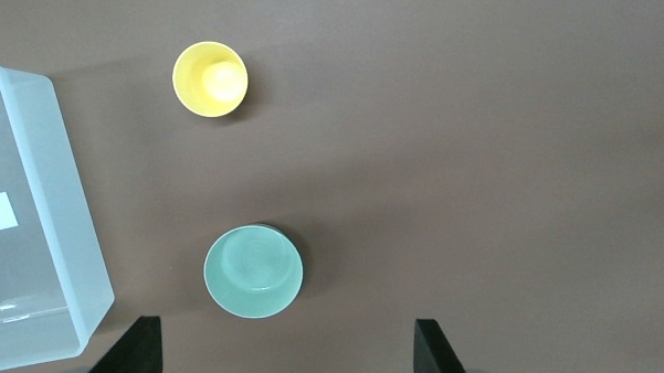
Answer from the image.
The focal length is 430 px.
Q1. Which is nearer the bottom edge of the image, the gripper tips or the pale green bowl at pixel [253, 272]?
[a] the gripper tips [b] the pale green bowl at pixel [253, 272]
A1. a

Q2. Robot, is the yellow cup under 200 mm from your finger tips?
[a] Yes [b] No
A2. b

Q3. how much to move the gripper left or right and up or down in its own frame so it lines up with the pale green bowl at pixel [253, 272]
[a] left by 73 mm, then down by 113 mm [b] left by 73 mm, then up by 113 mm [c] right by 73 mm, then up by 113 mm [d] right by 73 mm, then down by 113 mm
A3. a

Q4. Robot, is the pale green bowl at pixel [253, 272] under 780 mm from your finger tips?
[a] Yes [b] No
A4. a

